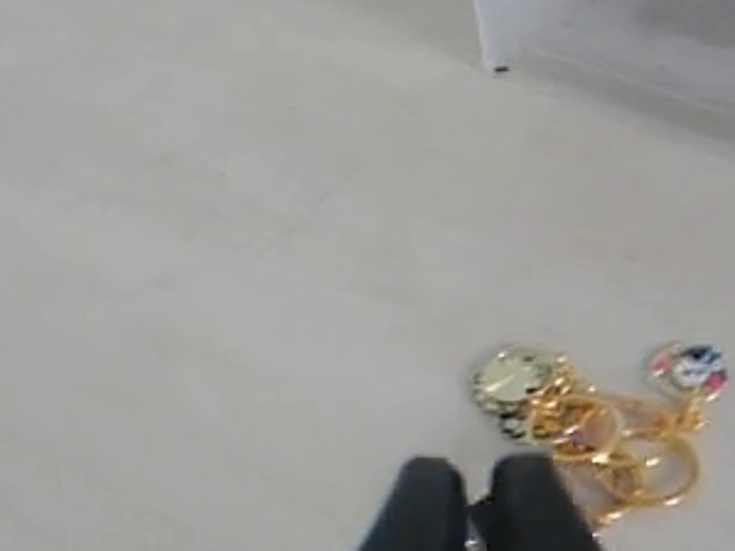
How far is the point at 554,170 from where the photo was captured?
18.09 inches

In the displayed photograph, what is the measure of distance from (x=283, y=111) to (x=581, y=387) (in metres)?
0.21

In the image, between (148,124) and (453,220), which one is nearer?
(453,220)

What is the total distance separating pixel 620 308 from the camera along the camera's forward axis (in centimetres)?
40.0

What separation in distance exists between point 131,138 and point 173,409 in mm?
167

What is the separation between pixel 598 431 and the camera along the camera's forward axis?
361 millimetres

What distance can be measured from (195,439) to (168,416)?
0.01 meters

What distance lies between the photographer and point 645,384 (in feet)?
1.22

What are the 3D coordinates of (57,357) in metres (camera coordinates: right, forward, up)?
(-0.106, 0.433, -0.028)

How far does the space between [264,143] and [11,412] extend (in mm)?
154

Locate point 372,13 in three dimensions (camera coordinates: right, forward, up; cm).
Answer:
(0.2, 57.6, 12.5)

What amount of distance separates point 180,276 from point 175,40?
177 mm

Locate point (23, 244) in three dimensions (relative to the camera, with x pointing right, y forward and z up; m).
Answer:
(-0.132, 0.487, 0.012)

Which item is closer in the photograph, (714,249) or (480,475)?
(480,475)

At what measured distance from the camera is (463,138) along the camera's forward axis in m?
0.49

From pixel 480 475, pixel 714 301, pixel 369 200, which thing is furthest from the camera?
pixel 369 200

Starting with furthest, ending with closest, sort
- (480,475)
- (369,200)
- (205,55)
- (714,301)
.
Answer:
(205,55), (369,200), (714,301), (480,475)

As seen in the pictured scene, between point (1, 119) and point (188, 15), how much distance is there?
10.4cm

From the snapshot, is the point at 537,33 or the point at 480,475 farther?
the point at 537,33

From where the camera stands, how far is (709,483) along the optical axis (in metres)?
0.34

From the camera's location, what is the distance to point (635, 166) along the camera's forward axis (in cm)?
45.3

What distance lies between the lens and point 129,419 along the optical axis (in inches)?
15.93

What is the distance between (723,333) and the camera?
382mm
